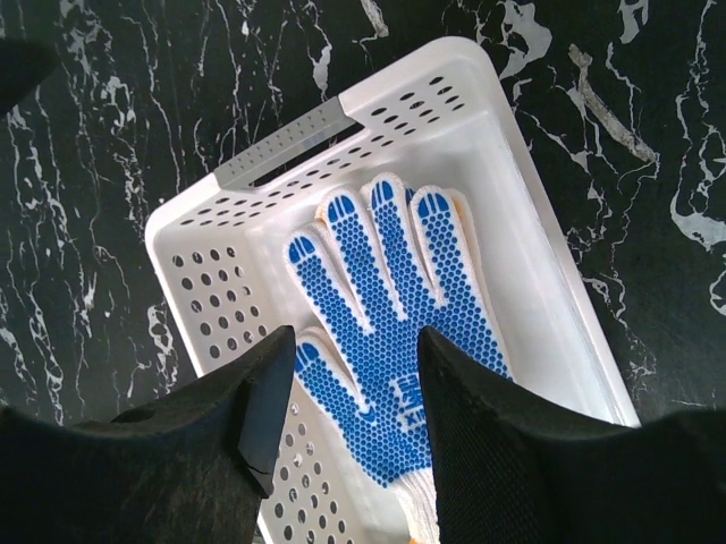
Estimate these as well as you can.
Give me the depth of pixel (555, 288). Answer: 10.1 inches
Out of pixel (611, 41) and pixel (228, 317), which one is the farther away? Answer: pixel (228, 317)
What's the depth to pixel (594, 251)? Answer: 9.7 inches
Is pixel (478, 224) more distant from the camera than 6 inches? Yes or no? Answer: yes
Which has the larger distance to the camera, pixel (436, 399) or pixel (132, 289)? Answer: pixel (132, 289)
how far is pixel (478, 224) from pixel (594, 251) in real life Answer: 2.6 inches
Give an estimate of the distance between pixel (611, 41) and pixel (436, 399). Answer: 8.8 inches
